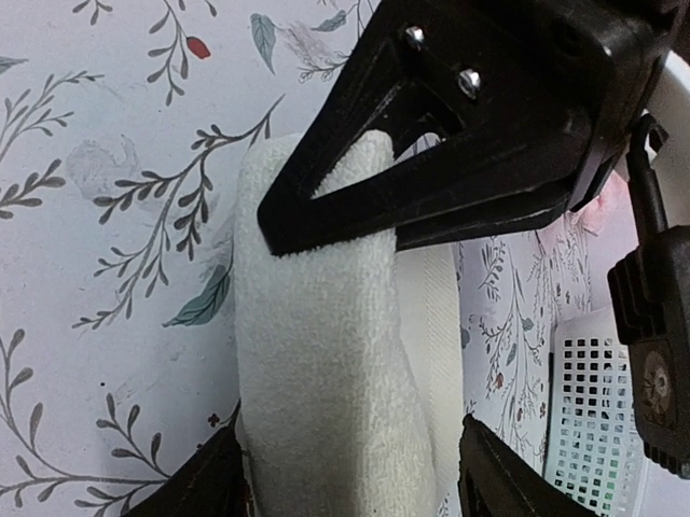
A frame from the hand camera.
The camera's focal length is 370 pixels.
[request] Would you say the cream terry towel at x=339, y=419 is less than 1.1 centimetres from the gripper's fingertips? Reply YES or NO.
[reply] NO
